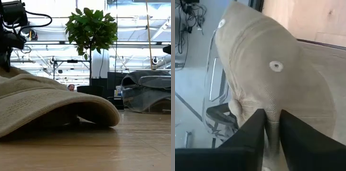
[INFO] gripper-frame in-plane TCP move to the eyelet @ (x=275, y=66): Right 0 cm; up 3 cm.
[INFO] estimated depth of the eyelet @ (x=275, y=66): 10 cm.
